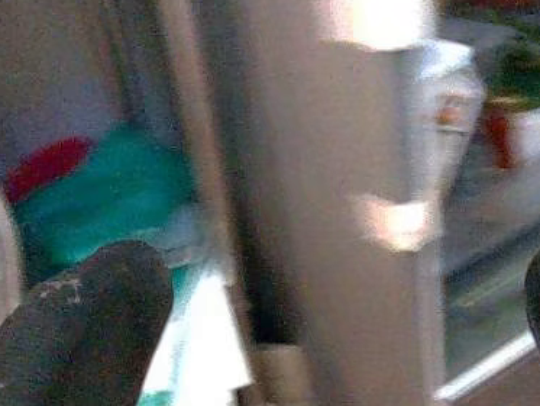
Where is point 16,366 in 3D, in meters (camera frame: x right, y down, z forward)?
(-0.027, 0.017, 0.063)

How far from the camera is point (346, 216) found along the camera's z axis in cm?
47.2

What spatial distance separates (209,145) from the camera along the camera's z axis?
1.706 feet

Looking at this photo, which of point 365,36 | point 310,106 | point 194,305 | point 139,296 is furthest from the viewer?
point 194,305

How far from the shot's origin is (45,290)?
7.6cm

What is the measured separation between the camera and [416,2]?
332mm

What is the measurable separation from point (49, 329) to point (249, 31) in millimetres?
453

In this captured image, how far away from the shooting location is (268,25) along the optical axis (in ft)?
1.514

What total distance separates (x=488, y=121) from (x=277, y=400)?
18.63 inches

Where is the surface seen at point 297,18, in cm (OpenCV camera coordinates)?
(1.9, -12.7, 41.7)

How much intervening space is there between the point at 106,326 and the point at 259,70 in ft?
1.476

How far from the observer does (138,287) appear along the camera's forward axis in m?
0.089

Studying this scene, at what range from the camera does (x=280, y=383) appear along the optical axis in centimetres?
80.8

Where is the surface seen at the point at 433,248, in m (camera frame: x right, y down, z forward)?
(0.119, 0.033, 0.421)

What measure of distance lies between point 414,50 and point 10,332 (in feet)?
1.039

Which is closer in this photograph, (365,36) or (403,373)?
(365,36)

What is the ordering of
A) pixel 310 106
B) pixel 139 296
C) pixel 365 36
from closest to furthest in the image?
pixel 139 296 < pixel 365 36 < pixel 310 106

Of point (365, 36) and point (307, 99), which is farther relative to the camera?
point (307, 99)

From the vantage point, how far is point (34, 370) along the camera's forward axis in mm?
63

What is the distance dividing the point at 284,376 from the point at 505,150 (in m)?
0.414

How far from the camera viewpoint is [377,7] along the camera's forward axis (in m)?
0.331

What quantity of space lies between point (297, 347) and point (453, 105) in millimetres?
378

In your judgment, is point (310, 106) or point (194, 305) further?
point (194, 305)
